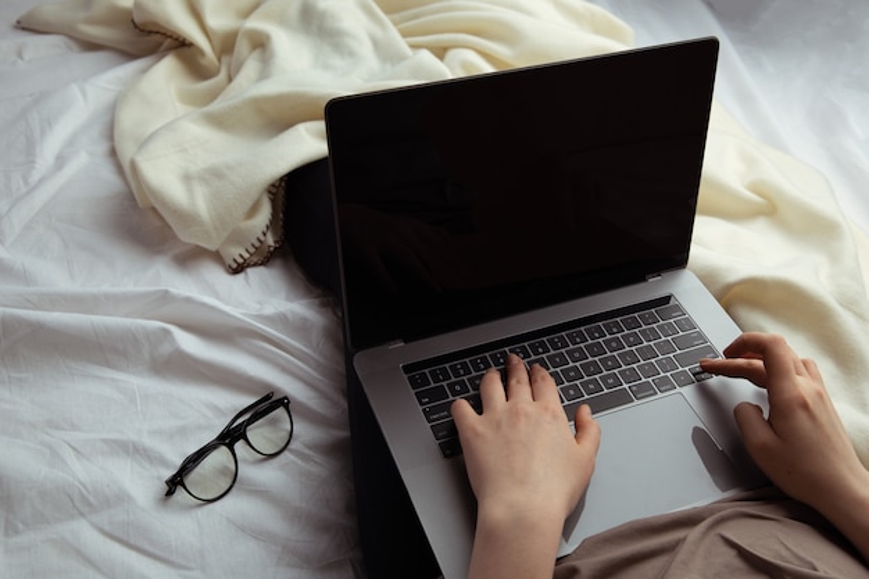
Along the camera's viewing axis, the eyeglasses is 1.174 m out.
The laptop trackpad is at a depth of 1.075 m.
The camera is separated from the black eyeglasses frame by 1.171 m.
